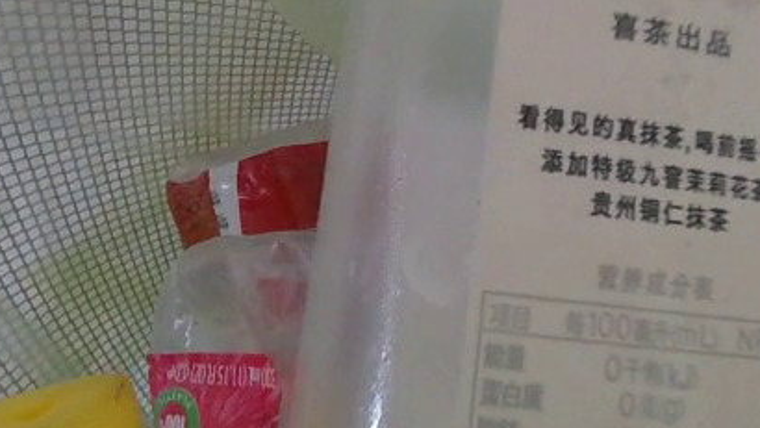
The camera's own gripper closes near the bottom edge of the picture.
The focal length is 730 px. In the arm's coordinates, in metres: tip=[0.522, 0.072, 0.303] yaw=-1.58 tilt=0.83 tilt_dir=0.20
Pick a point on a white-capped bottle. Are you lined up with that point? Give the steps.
White-capped bottle: at (575, 367)
Spot straight below the gripper: (454, 419)
Error right in the picture ~ 0.018 m
Error up in the picture ~ 0.004 m
Picture right, in the arm's axes = (cos(yaw), sin(yaw)) = (cos(-1.58), sin(-1.58)) = (-0.009, -1.000)
Picture up, in the arm's axes = (-sin(yaw), cos(yaw)) = (1.000, -0.009)
Move = error right * picture right + error up * picture up = 0.018 * (-0.009, -1.000) + 0.004 * (1.000, -0.009) = (0.004, -0.018) m
New position = tip + move = (0.522, 0.072) + (0.004, -0.018) = (0.526, 0.054) m
Length of the move = sqrt(0.004**2 + (-0.018)**2) = 0.018 m
Lined up (within 0.02 m)? 0.018 < 0.02, so yes
